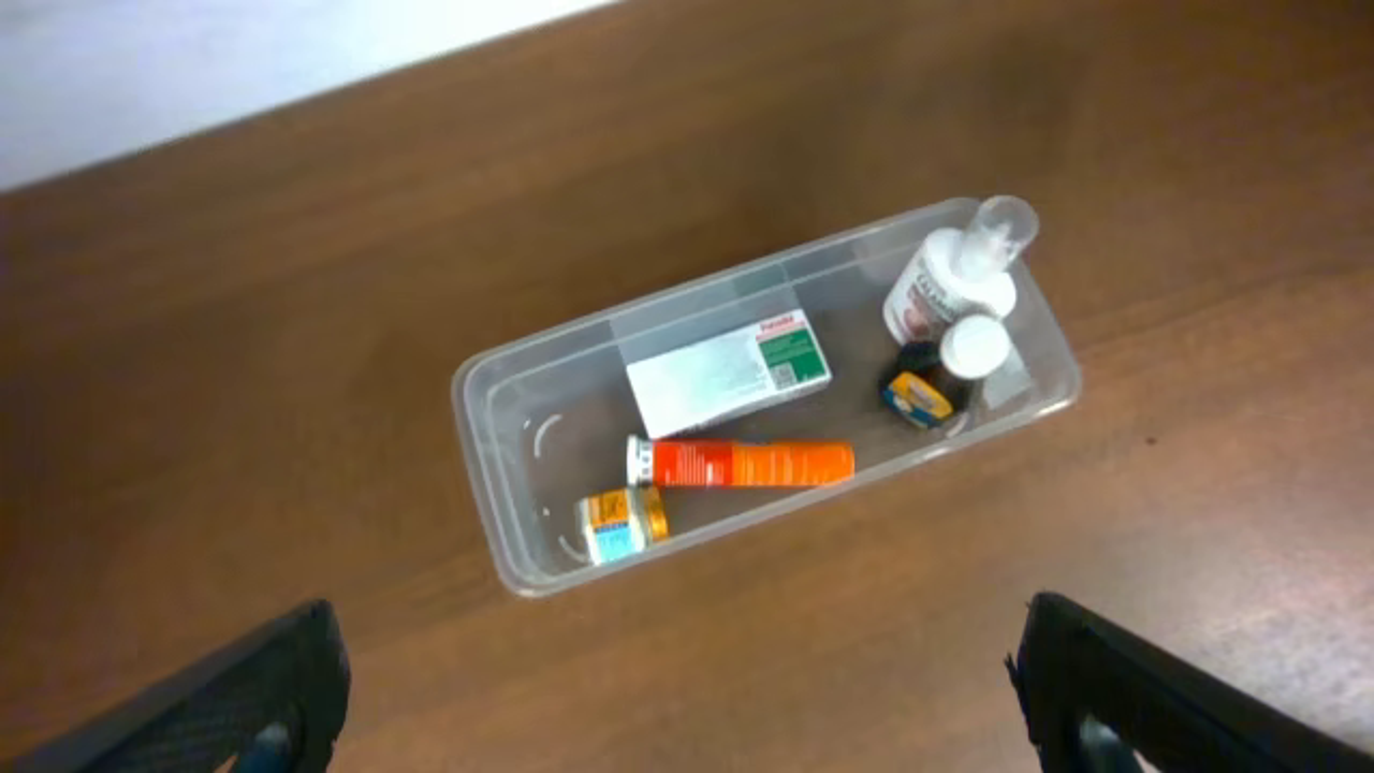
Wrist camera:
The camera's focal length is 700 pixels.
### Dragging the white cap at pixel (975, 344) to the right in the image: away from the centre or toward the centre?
away from the centre

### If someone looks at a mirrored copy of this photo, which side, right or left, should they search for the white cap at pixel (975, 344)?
left

